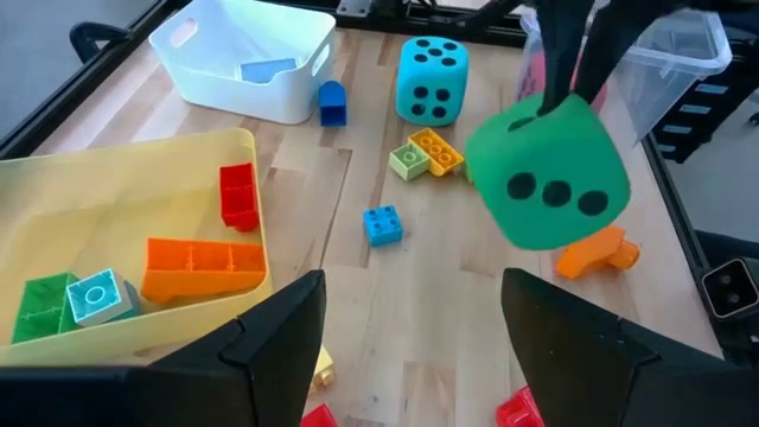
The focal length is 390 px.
> If the translucent yellow bin at <90, 201> were shoved to the right across the picture, would it head toward the edge or the middle?
The middle.
> To push the translucent yellow bin at <90, 201> off the nearer of the photo's left and right edges, which side of it do I poke, right or left?
Right.
